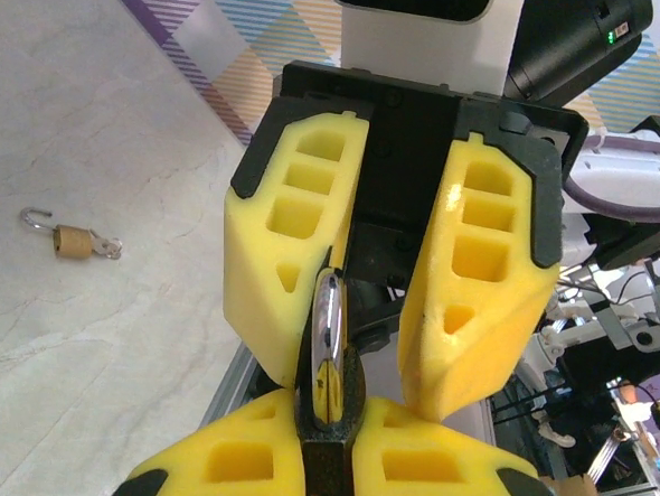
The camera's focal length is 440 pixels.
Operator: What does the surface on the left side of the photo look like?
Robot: It is a pale, marble-like surface with faint veins.
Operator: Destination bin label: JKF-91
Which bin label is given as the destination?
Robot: The destination bin label is JKF-91.
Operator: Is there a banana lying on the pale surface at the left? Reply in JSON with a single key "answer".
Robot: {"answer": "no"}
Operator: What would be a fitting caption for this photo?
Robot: Yellow robot gripper fingers close in around a shiny metal loop above a marble-look table.
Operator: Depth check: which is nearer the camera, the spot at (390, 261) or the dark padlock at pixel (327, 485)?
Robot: Should be the dark padlock at pixel (327, 485).
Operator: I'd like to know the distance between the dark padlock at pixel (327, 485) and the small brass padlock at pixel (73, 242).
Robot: It's about 34.0 cm.
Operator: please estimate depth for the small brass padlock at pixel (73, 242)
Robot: About 34.1 cm from the camera.
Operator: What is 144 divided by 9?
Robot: 16
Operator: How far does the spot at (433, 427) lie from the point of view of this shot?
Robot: Estimated at 7.5 cm.
